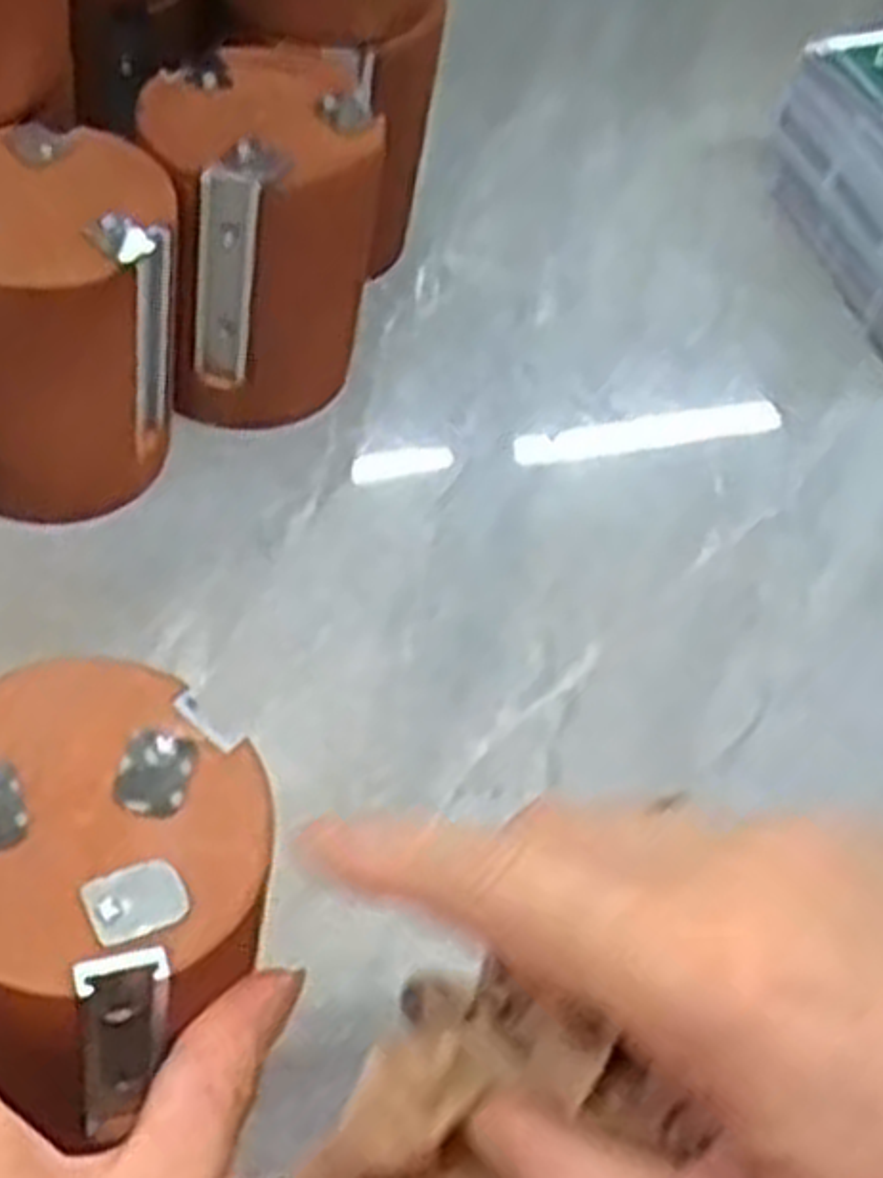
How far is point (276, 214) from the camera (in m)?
0.47
